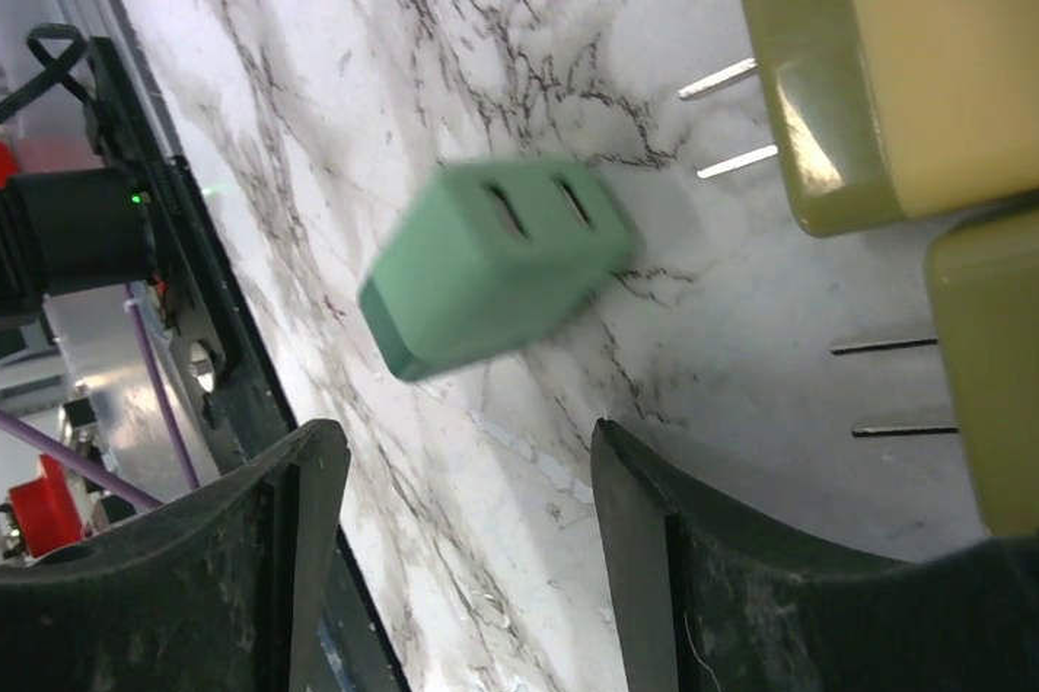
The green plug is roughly 58 mm across.
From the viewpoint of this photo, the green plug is 110 mm away.
